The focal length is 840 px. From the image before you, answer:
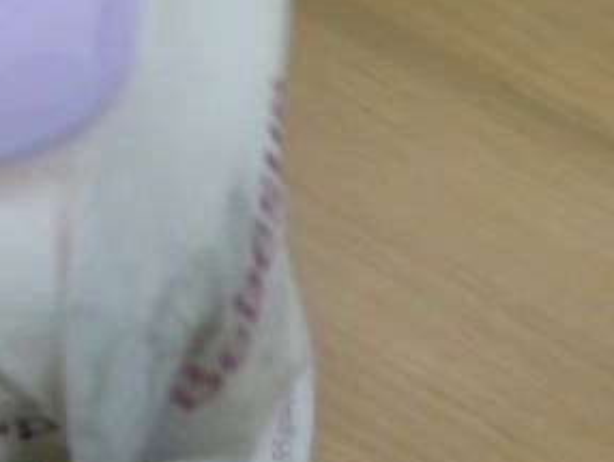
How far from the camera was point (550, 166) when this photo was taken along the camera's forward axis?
0.204 meters

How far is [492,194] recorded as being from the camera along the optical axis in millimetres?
196

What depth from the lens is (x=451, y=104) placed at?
20.5 cm

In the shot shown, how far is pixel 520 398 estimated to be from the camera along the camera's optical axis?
17.5 cm

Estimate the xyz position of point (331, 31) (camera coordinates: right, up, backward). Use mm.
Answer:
(5, 48, -207)

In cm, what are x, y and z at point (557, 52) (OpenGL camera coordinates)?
(6.1, 4.4, -22.1)

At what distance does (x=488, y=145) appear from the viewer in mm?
202

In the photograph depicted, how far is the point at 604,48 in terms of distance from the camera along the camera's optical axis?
225mm

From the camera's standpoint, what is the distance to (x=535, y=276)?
0.622 feet

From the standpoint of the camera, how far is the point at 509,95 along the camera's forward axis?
0.691 ft

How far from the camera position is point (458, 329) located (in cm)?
17.9

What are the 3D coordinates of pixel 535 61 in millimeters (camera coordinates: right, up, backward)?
(55, 41, -218)

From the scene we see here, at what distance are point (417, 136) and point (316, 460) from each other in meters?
0.080
